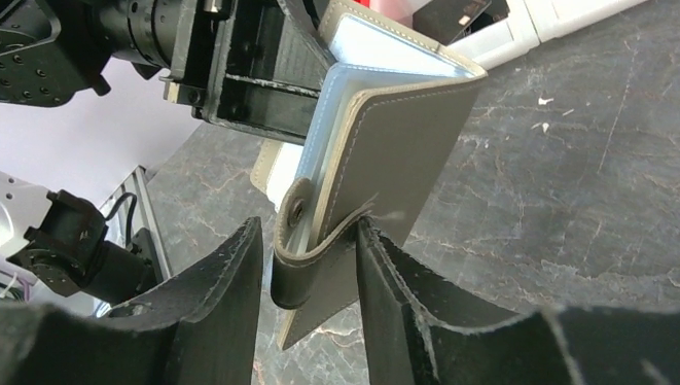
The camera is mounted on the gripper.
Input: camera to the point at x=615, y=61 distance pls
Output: Around 12.6 inches.
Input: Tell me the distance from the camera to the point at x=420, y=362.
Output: Close to 2.8 inches.
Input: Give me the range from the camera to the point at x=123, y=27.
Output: Looks like 9.4 inches.
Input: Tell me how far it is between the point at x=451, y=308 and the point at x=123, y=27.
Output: Straight line: 9.6 inches.
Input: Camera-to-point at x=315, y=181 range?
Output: The point at x=315, y=181 sits about 5.1 inches away.
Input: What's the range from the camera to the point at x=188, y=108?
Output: It's about 30.5 inches away.
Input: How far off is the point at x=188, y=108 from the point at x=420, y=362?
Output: They're about 30.7 inches apart.
